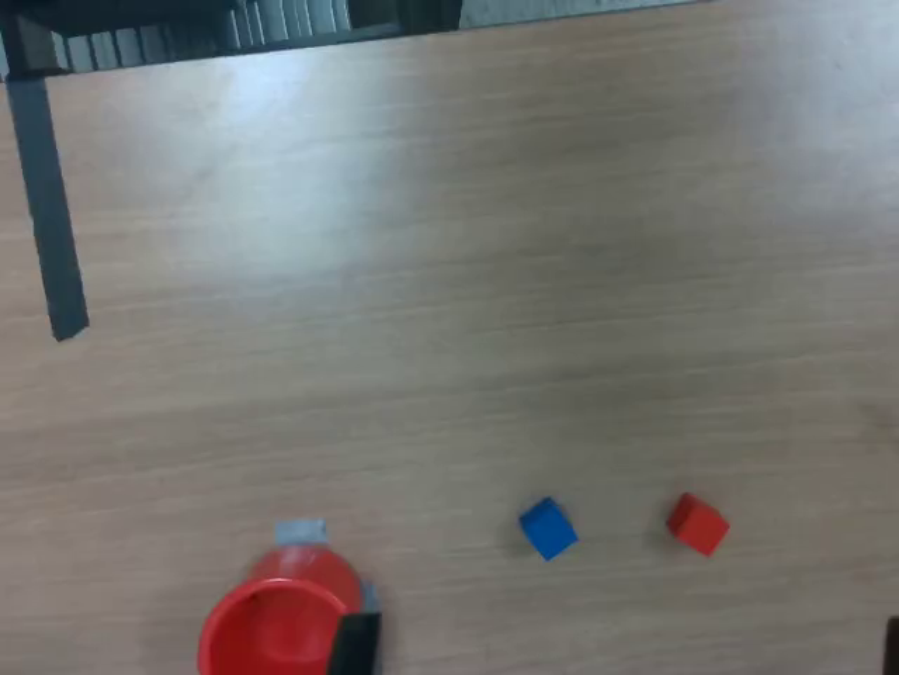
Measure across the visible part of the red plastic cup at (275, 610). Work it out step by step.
Actual size ≈ 8.2 cm
Opposite edges: (212, 610), (358, 610)
Size in pixels = 358 − 212 = 146 px
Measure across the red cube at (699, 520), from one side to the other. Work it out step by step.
Actual size ≈ 2.8 cm
Opposite edges: (686, 544), (709, 505)
Size in pixels = √((709 − 686)² + (544 − 505)²) = 45 px
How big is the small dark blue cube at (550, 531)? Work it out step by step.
Actual size ≈ 3.2 cm
Opposite edges: (533, 508), (564, 550)
Size in pixels = √((564 − 533)² + (550 − 508)²) = 52 px
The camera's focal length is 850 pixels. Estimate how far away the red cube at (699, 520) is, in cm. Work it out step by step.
Distance from the camera = focal length × actual size / size in pixels = 850 × 2.8 / 45 = 52.9 cm
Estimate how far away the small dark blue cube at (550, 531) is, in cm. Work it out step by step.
Distance from the camera = focal length × actual size / size in pixels = 850 × 3.2 / 52 = 52.3 cm
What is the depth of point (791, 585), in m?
0.572
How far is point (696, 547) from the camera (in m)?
0.539
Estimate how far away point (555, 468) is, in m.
0.557
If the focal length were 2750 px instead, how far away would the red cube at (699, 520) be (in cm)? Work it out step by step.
Distance from the camera = focal length × actual size / size in pixels = 2750 × 2.8 / 45 = 171.1 cm
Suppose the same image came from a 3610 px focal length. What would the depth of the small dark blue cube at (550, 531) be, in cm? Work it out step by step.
Distance from the camera = focal length × actual size / size in pixels = 3610 × 3.2 / 52 = 222.2 cm
